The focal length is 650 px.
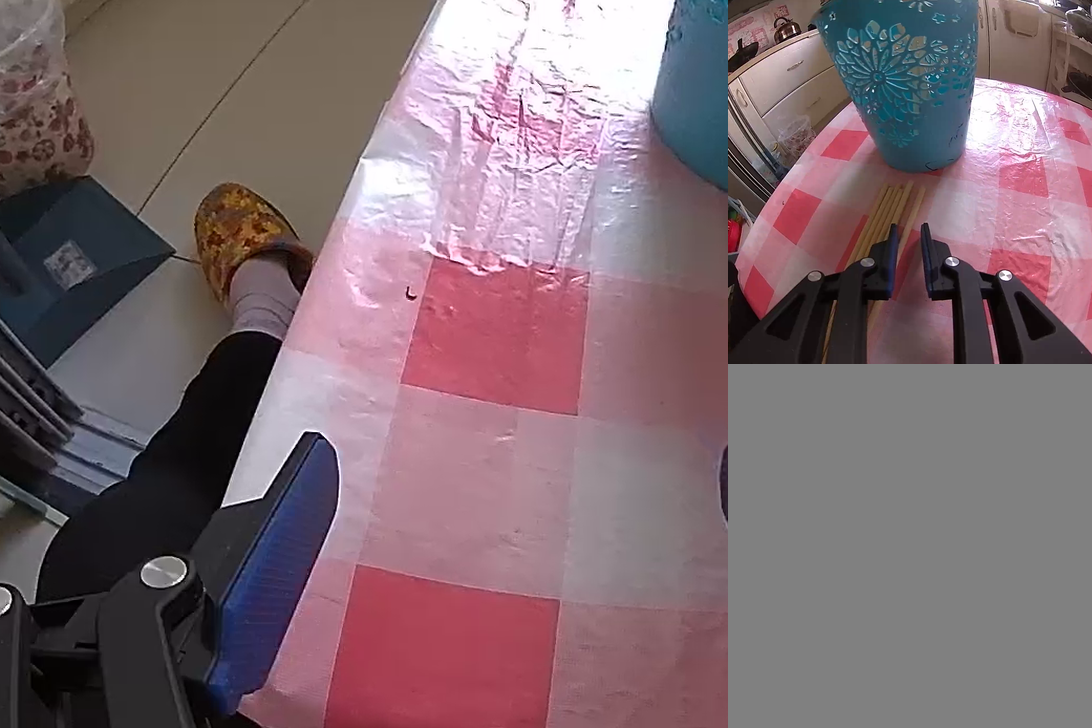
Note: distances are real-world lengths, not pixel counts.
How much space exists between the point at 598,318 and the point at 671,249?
4.6 cm

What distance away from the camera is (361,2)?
1.065 m

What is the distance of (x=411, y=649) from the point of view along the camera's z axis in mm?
158

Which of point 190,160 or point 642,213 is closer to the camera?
point 642,213

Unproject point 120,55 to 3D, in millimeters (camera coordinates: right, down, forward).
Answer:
(-486, -540, 1055)

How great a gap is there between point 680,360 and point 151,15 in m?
1.264

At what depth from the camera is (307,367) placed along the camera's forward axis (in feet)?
0.653

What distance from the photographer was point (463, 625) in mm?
160

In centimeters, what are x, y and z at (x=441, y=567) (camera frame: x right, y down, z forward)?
(1.9, 5.5, 16.9)

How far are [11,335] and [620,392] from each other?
1.833ft

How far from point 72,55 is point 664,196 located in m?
1.224

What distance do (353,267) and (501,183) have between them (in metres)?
0.070

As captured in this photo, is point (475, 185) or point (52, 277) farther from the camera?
point (52, 277)

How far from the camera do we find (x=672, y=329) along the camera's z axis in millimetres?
201

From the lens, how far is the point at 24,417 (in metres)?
0.620

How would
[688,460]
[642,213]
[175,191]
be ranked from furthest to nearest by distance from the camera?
1. [175,191]
2. [642,213]
3. [688,460]

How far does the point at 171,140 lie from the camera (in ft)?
3.015

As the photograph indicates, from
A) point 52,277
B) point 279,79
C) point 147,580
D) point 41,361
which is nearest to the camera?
point 147,580

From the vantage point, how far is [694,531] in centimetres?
16.6

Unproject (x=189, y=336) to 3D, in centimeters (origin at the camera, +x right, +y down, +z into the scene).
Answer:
(-20.6, -2.6, 74.0)

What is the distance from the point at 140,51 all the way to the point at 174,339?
65.1cm

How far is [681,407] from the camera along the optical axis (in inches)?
7.34

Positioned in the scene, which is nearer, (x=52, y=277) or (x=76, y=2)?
(x=52, y=277)
